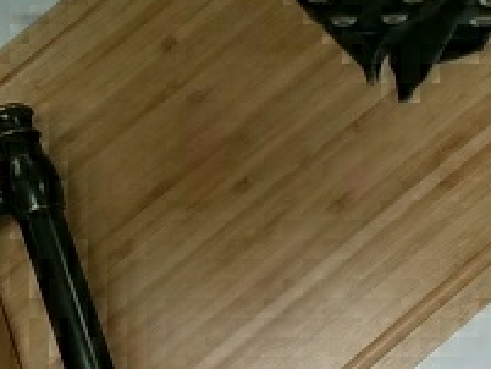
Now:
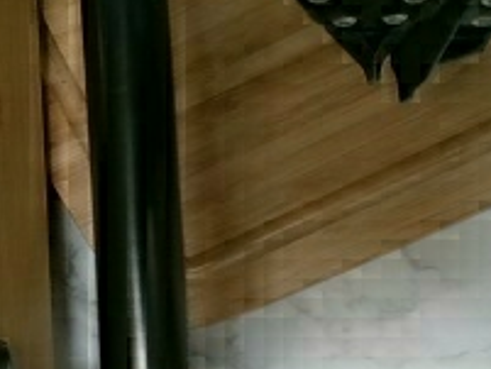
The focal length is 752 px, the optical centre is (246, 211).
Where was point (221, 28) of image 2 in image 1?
out of view
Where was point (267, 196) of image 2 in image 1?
out of view
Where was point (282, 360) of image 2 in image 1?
out of view
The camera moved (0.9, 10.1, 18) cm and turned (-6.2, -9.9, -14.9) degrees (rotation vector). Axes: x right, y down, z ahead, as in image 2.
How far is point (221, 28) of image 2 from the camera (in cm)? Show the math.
Match in image 1: out of view, so can't triangulate
Depth ≈ 25.9 cm
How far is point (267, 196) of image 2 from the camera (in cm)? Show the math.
Match in image 1: out of view, so can't triangulate
Depth ≈ 25.1 cm
